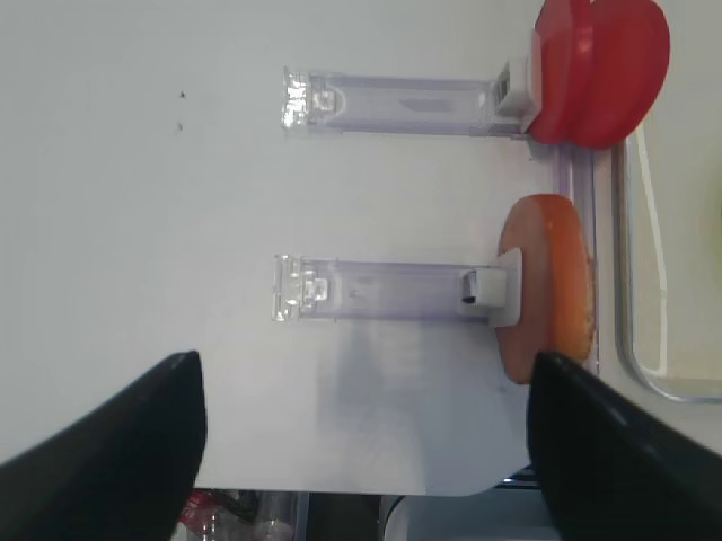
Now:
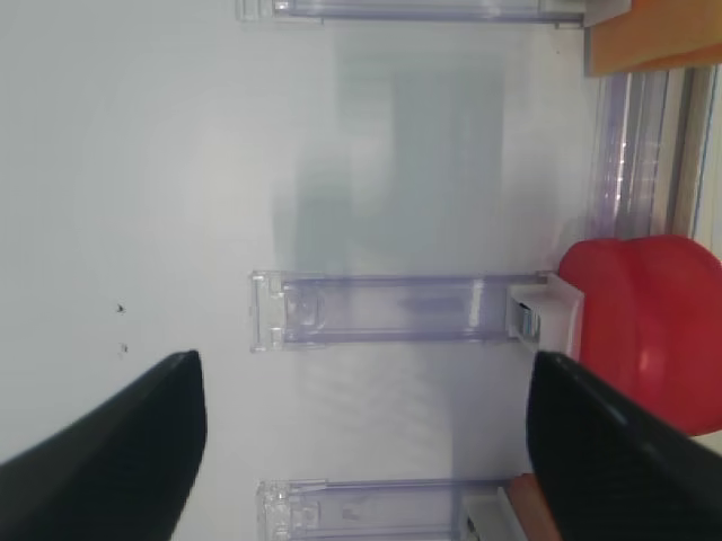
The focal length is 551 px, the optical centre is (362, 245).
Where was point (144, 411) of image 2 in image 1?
on the gripper
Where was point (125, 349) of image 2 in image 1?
[180, 128]
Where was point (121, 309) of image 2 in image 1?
[183, 96]
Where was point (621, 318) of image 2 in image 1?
[564, 21]
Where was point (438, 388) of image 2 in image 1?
[434, 177]
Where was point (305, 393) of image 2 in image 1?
[322, 175]
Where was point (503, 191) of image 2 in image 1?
[481, 22]
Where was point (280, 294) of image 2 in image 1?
[307, 91]
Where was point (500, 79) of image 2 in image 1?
out of view
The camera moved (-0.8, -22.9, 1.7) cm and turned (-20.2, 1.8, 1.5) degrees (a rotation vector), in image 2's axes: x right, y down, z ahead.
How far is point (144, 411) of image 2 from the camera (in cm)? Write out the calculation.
Same point in image 1: it moves with the camera, so can't triangulate
Depth ≈ 9.1 cm
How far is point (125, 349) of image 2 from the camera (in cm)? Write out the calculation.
Same point in image 1: (180, 128)
Lens distortion: small
Corrected for the turn = (180, 128) rotated by (20.2, -1.8, -1.5) degrees = (124, -99)
Shift in y = -99 − 349 = -448 px
Pixels from centre = -99 − 245 = -344 px
Depth = (focal length × move down − pixels from centre × move ahead) / shift = (551 × (-22.9) − (-344) × 1.7) / (-448) = (-12617.9 − (-584.8)) / (-448) = -12033.1 / (-448) = 26.9 cm
